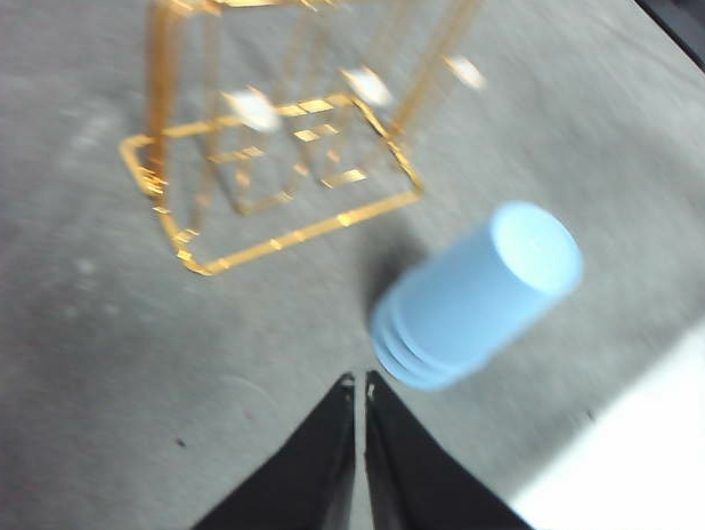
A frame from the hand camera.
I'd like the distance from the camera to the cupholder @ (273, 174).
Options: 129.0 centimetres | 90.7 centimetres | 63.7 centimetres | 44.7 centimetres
44.7 centimetres

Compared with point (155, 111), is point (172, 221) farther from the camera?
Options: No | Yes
Yes

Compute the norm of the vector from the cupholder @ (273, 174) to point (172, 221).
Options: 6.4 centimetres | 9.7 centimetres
9.7 centimetres

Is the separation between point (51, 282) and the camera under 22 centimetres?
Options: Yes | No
No

